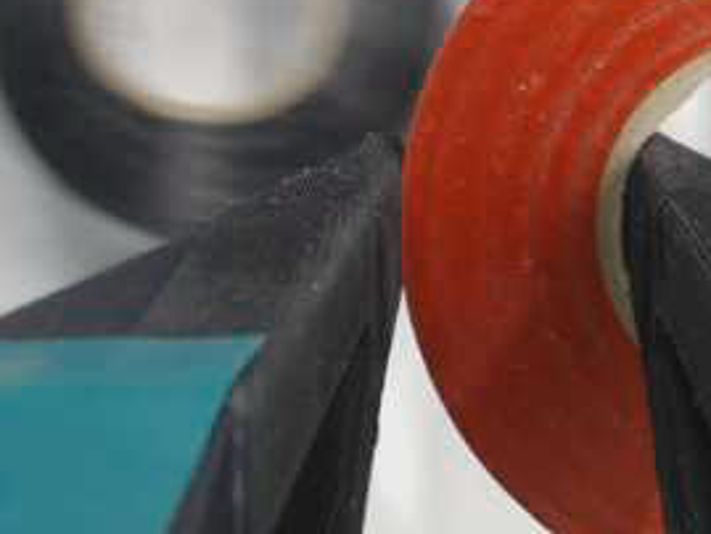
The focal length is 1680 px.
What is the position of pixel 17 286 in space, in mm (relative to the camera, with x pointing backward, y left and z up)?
(-262, 52, -3)

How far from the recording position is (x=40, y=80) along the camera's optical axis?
0.799 ft

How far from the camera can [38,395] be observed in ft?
0.294

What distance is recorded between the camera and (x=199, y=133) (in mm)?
240

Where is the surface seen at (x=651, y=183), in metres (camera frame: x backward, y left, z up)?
(-0.131, -0.023, 0.006)

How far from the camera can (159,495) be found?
0.081 m

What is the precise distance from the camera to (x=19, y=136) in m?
0.244

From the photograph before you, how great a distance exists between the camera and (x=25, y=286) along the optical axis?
0.858ft

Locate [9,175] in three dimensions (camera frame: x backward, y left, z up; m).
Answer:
(-0.264, 0.053, 0.014)

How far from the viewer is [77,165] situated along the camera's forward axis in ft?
0.794

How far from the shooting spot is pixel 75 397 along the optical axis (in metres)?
0.089

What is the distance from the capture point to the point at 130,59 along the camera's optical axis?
9.73 inches
